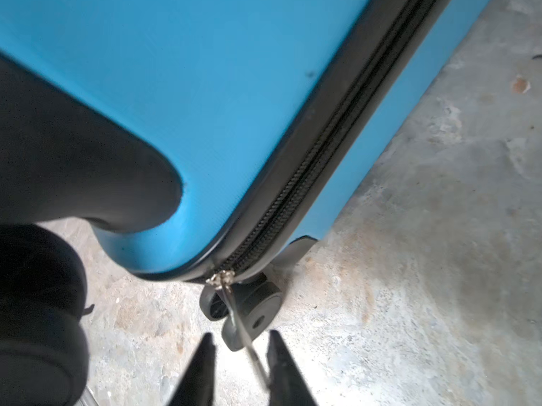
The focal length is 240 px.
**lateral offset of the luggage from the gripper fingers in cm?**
1.0 centimetres to the left

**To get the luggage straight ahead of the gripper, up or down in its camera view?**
Up

